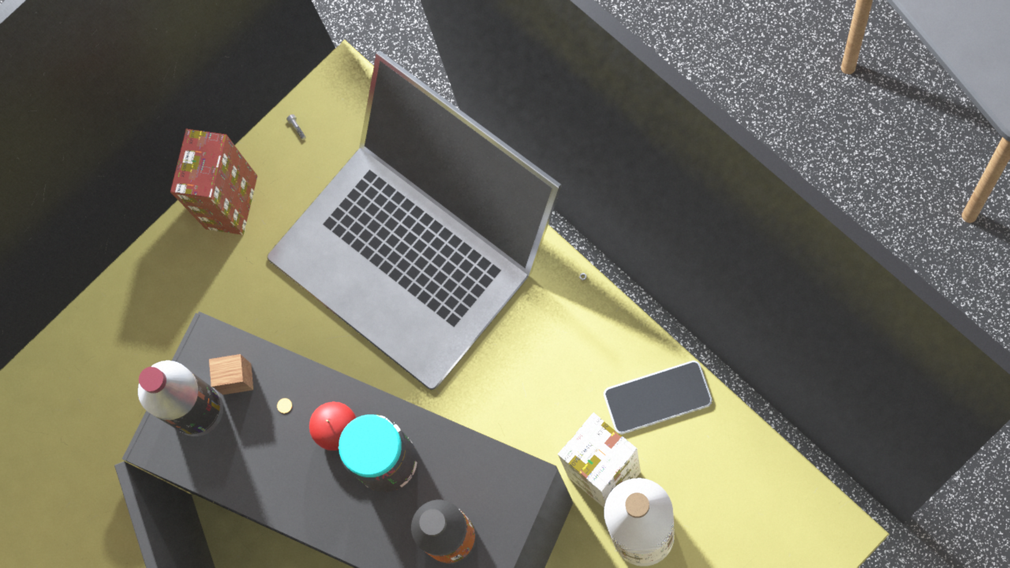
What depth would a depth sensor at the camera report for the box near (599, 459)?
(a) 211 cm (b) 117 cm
(a)
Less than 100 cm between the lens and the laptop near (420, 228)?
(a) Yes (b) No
(b)
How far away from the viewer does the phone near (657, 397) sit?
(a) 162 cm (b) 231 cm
(b)
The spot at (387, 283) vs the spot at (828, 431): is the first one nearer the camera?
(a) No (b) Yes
(b)
